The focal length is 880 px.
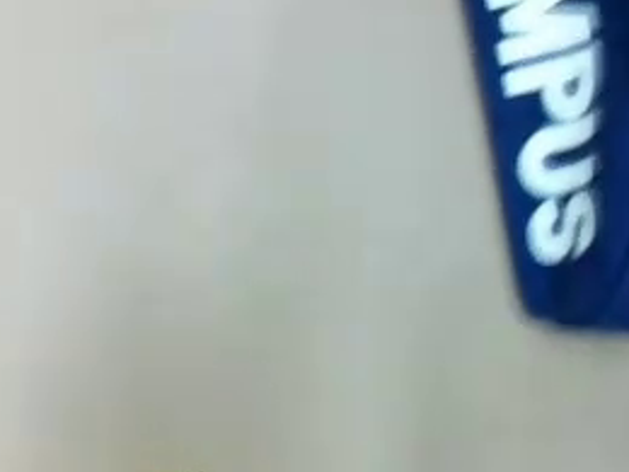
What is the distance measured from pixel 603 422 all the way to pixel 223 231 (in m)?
0.163

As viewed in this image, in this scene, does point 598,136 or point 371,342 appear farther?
point 371,342

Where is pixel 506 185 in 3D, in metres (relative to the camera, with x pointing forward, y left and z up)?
(0.313, -0.069, 0.019)

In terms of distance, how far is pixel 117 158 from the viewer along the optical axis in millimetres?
294

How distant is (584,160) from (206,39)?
5.33 inches

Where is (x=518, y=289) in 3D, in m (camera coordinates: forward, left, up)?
(0.316, -0.074, -0.019)

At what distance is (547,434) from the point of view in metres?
0.321

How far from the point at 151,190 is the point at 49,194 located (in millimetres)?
35

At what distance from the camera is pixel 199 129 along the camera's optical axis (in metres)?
0.299

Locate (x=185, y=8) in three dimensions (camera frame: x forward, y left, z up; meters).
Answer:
(0.300, 0.046, 0.079)

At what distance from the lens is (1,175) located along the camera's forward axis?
11.26 inches

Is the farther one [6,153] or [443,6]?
[443,6]

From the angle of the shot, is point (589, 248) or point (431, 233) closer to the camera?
point (589, 248)

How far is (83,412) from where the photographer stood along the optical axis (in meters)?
0.289

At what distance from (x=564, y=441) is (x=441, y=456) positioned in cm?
5.1

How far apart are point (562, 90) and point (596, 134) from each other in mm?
22

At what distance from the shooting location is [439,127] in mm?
316

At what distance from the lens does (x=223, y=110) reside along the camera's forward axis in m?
0.301

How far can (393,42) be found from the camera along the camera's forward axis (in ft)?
1.030

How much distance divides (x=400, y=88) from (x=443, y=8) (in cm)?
3.6

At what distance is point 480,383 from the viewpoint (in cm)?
31.6
